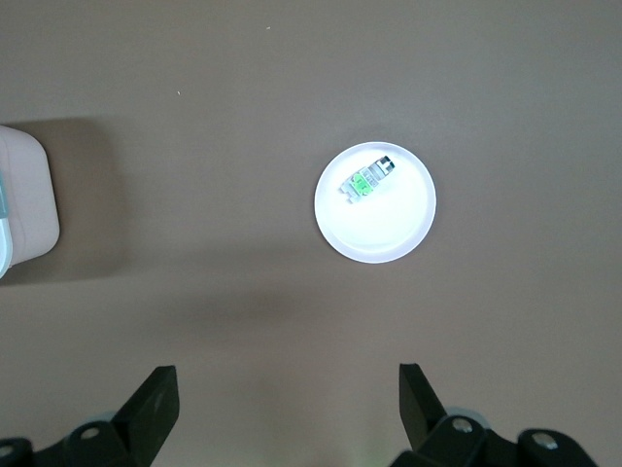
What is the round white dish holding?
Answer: A small clear and green object
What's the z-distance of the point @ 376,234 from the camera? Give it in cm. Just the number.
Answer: 59.2
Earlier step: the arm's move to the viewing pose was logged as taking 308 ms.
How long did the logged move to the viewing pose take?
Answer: The move to the viewing pose took 308 ms.
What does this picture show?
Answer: A small clear and green object sits on a round white plate on a grey-brown surface, with a pale container at the left edge and your dark gripper fingers at the bottom.
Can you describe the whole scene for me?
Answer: You are looking down at a plain grey-brown surface with a round white plate right of centre, and a small clear and green item lies on the plate. Part of a pale, rounded container with a bluish section shows at the left edge, casting a shadow. Your two black gripper fingers reach in from the bottom.
